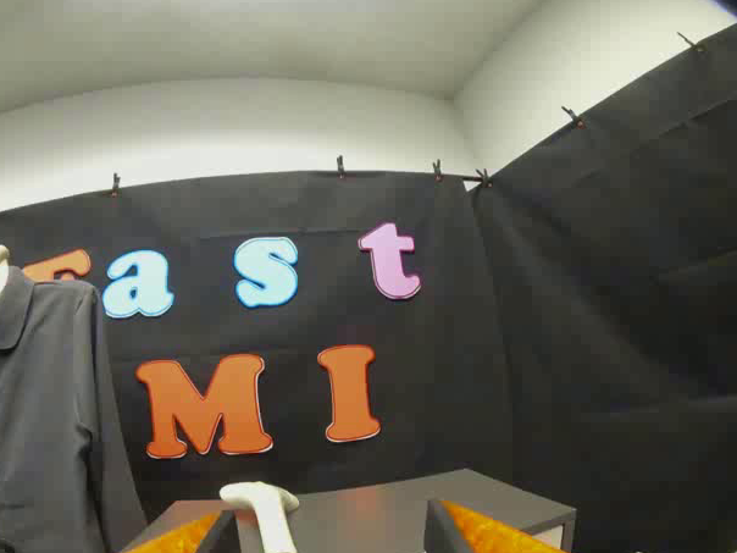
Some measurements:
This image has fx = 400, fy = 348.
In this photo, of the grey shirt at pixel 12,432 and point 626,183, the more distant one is point 626,183.
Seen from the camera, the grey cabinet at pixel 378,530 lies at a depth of 0.41 metres.
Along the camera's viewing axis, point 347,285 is 1.29 metres out.
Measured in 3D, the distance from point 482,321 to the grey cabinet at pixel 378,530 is 1.05 metres.
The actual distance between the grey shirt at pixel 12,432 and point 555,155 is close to 1.61 metres.
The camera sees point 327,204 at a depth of 1.41 metres.
